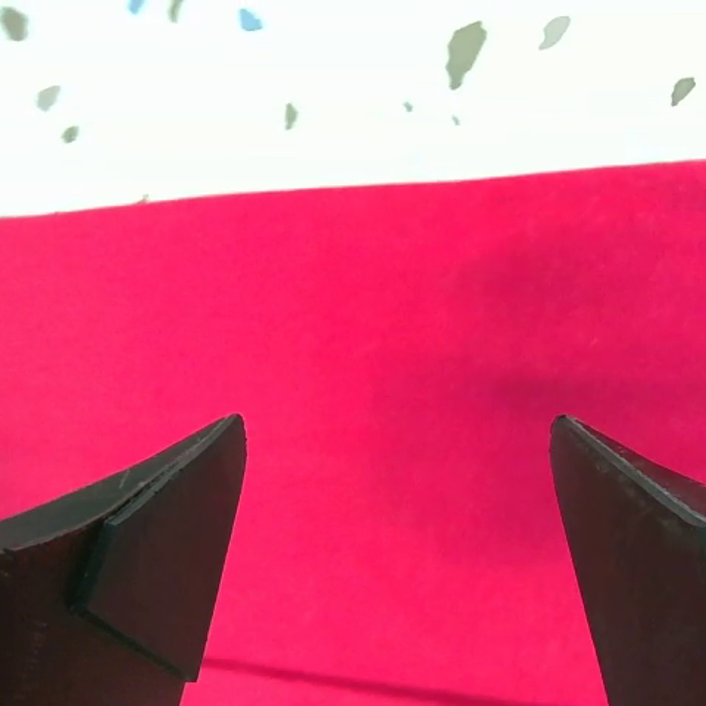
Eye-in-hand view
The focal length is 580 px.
Is the red cloth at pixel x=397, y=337 still farther away than 15 cm along the line the tool tip is pointing? Reply YES or NO. NO
